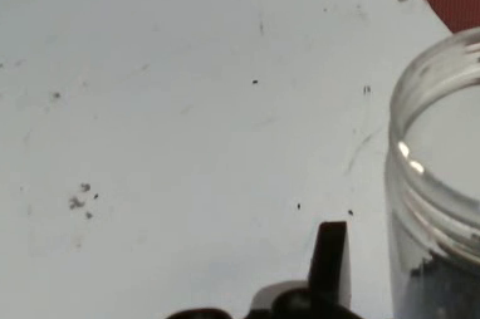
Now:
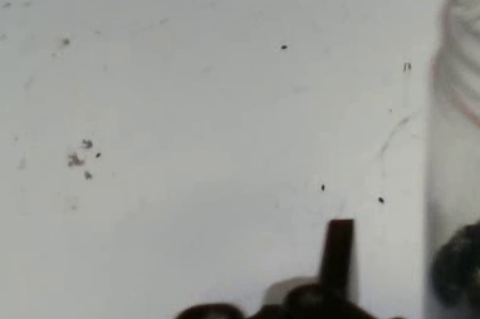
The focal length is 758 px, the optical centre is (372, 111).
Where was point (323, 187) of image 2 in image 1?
[299, 206]
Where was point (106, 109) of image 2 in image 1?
[99, 154]
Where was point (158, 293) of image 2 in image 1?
[161, 312]
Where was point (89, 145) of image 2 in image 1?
[87, 188]
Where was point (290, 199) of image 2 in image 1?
[271, 218]
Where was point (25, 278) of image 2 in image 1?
[42, 311]
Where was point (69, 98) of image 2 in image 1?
[65, 147]
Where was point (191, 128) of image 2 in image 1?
[177, 164]
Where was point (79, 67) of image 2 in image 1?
[71, 117]
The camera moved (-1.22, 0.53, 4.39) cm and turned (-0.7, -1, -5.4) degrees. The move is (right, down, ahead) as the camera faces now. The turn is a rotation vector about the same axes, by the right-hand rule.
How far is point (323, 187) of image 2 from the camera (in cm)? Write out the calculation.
Same point in image 1: (299, 206)
Lens distortion: small
Corrected for the turn = (299, 206) rotated by (0.7, 1, 5.4) degrees = (304, 190)
Shift in x = 304 − 323 = -19 px
Pixels from centre = 304 − 372 = -68 px
Depth = (focal length × move right − pixels from centre × move ahead) ÷ shift = (758 × (-1.22) − (-68) × 4.39) ÷ (-19) = (-924.76 − (-298.52)) ÷ (-19) = -626.24 ÷ (-19) = 33.0 cm
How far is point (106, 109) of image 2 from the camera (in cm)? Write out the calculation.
Same point in image 1: (99, 154)
Lens distortion: small
Corrected for the turn = (99, 154) rotated by (0.7, 1, 5.4) degrees = (112, 119)
Shift in y = 119 − 109 = 10 px
Pixels from centre = 119 − 111 = 8 px
Depth = (focal length × move down − pixels from centre × move ahead) ÷ shift = (758 × 0.53 − 8 × 4.39) ÷ 10 = (401.74 − 35.12) ÷ 10 = 366.62 ÷ 10 = 36.7 cm
